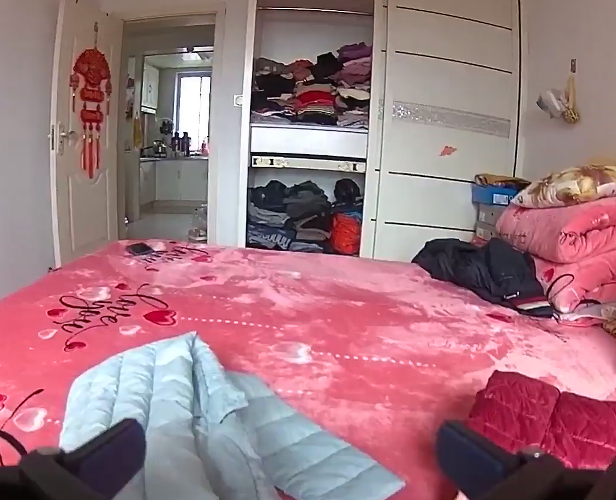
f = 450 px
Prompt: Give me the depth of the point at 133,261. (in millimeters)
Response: 1366 mm

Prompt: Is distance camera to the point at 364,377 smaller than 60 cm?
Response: no

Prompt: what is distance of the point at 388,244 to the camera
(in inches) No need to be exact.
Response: 101 in

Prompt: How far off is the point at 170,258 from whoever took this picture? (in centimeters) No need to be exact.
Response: 144 cm

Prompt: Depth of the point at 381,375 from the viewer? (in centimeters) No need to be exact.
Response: 73 cm

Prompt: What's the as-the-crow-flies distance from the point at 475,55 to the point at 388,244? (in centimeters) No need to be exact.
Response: 125 cm

